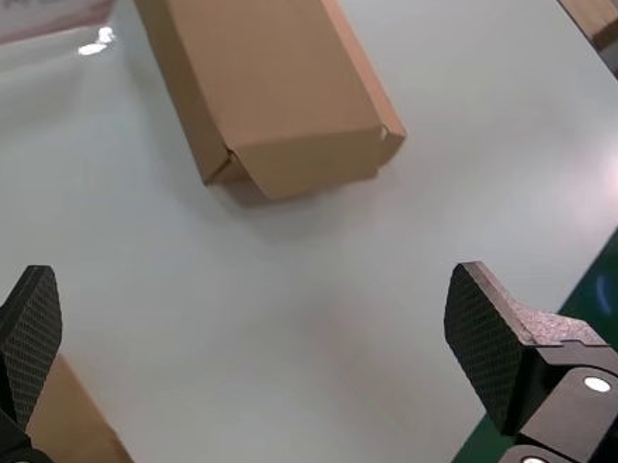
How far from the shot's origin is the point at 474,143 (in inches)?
30.60

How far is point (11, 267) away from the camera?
1.310 ft

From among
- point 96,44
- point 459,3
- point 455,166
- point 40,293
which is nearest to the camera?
point 40,293

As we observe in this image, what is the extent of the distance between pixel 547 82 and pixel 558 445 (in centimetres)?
93.6

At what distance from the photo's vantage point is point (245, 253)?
51.7 centimetres

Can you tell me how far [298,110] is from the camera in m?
0.541

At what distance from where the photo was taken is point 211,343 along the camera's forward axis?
0.463m

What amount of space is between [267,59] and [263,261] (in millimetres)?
180

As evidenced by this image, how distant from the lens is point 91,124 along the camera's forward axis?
486mm

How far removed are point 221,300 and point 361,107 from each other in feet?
0.761

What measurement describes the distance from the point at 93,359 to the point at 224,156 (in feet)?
0.620

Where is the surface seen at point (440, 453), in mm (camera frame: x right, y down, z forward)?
(110, 192, 544)

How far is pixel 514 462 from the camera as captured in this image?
0.090 meters

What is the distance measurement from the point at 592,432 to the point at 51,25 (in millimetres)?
503

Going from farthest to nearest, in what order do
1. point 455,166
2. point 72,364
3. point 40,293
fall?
point 455,166
point 72,364
point 40,293

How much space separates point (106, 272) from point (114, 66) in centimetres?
19.9

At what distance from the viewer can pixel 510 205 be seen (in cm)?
76.1

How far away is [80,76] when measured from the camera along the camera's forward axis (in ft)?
1.639

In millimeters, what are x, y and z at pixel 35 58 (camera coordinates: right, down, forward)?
(-227, -145, 482)

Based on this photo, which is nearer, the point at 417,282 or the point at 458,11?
the point at 417,282

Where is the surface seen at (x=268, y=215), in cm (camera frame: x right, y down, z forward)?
(-3.7, -1.4, 55.0)
